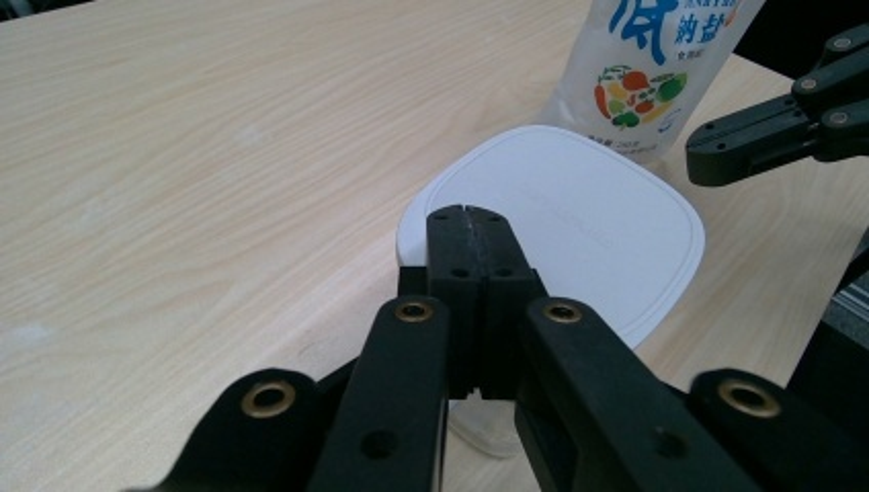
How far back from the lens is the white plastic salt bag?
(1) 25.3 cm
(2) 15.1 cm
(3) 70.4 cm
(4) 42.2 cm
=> 1
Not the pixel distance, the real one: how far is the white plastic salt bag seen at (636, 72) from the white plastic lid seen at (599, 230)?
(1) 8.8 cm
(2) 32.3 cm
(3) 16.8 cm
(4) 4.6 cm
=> 3
